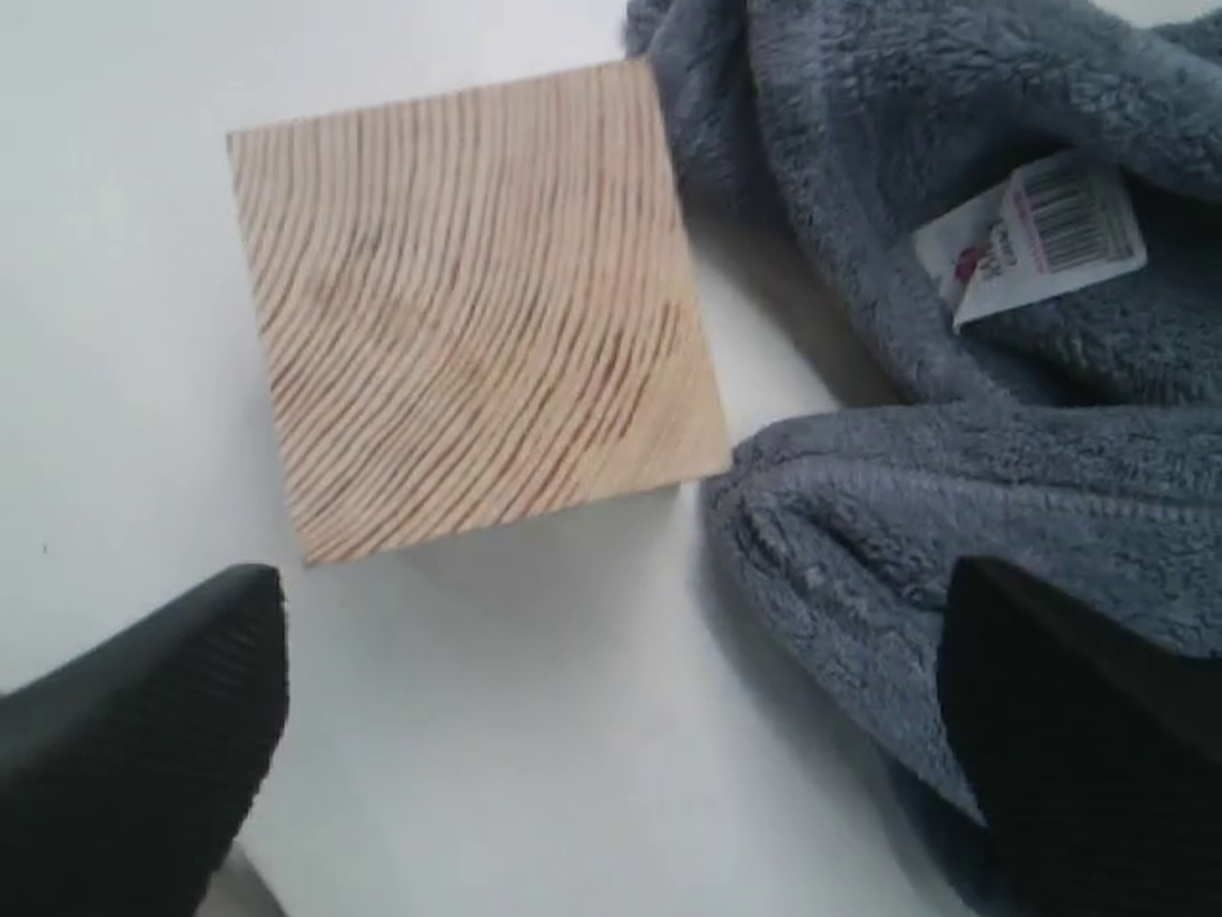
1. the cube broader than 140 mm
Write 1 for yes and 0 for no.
0
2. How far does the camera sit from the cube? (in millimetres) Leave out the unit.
170
